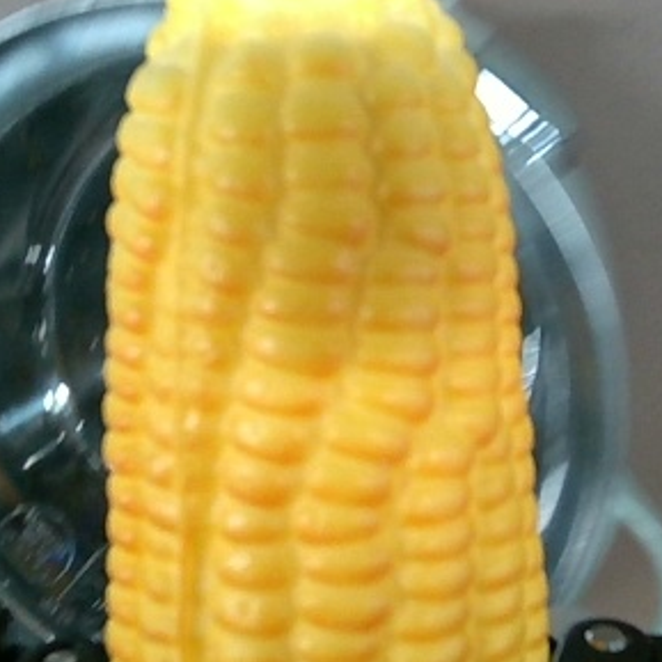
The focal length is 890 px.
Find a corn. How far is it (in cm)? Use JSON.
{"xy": [326, 603], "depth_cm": 8.2}
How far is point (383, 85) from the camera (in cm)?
8.5
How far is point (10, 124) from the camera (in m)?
0.271
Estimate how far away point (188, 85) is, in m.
0.086
